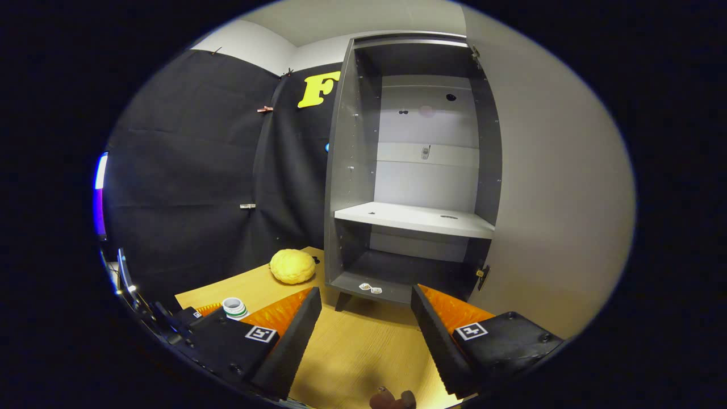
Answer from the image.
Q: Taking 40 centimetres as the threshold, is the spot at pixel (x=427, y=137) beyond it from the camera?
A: Yes.
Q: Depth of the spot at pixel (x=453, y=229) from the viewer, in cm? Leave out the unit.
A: 32
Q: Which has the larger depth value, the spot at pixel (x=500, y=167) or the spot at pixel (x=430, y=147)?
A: spot at pixel (x=430, y=147)
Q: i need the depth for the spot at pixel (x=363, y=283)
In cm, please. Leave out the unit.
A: 42
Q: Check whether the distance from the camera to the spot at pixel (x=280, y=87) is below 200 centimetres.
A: Yes.
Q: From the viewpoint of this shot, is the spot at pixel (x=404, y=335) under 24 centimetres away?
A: No.
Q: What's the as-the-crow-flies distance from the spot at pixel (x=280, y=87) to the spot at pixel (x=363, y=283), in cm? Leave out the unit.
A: 144
